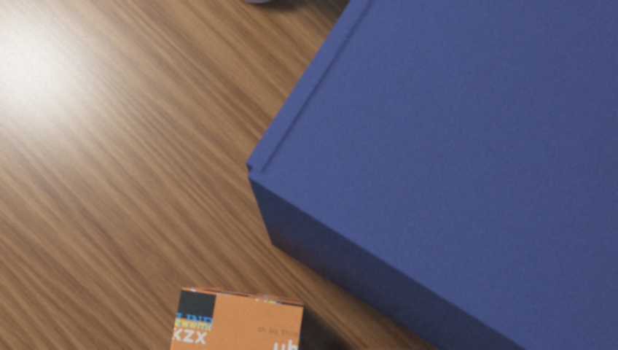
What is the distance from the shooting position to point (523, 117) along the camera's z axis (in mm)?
223

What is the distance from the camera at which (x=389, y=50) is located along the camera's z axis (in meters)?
0.225

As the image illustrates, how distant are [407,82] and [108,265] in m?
0.406

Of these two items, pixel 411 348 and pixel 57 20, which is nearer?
pixel 411 348

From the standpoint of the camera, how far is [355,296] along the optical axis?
0.553m

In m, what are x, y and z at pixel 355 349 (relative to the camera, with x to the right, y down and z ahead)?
(0.038, 0.142, 0.540)

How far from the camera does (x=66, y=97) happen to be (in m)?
0.582

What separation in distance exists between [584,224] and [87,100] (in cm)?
47.0

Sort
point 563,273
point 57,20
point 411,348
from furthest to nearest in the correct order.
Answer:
1. point 57,20
2. point 411,348
3. point 563,273

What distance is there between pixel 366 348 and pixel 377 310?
33 millimetres

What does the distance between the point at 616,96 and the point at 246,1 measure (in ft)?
1.396

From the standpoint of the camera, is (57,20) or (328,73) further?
(57,20)

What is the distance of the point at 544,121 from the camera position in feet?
0.731

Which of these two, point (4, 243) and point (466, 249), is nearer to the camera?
point (466, 249)

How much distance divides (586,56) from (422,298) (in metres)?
0.105

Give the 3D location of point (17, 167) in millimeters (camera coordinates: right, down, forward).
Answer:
(-251, -7, 570)

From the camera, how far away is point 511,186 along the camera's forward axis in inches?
8.61

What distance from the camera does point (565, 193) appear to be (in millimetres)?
219

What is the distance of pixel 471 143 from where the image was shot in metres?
0.221

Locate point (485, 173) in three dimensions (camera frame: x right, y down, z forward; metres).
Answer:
(0.058, -0.001, 0.219)

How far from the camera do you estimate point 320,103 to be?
0.221 metres

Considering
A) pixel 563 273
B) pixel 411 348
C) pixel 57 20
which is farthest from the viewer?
pixel 57 20

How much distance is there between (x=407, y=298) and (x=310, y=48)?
354mm
